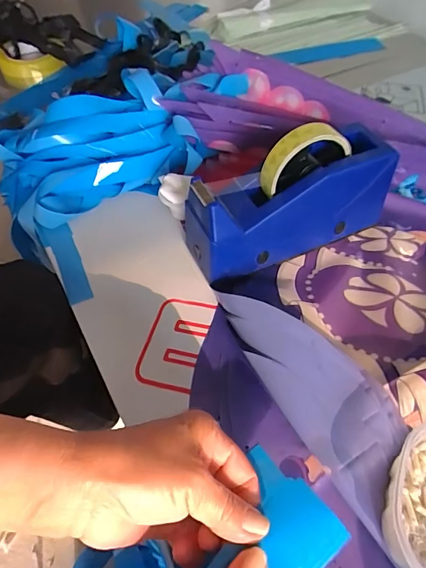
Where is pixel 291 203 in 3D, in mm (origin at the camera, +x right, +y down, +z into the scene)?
(71, -73, 368)

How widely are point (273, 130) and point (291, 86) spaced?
0.224 ft

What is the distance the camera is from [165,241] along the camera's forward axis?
0.448 m

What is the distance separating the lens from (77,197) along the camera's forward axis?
18.80 inches

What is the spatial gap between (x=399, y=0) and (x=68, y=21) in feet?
2.310

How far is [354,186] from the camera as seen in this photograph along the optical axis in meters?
0.385

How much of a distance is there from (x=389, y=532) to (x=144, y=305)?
26.6 cm

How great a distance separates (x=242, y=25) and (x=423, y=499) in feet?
2.568

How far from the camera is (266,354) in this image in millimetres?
332

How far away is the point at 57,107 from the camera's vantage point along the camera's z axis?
1.630 ft

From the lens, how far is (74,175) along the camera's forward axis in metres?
0.485

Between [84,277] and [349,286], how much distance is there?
0.886 ft

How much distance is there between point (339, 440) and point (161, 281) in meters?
0.223

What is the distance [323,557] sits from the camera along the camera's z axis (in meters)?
0.226

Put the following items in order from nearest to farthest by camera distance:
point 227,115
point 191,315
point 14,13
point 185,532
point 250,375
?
point 185,532 < point 250,375 < point 191,315 < point 227,115 < point 14,13

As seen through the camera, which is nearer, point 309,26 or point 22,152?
point 22,152

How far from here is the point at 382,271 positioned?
1.338 feet

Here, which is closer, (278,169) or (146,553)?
(278,169)

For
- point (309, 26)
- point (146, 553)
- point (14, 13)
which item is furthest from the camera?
point (309, 26)

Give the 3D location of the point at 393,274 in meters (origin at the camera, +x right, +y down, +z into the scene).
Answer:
(0.180, -0.010, 0.405)

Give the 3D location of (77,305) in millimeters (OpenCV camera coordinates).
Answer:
(-134, 21, 399)

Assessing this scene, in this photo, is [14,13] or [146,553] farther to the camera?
[14,13]

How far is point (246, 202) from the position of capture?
1.239 feet
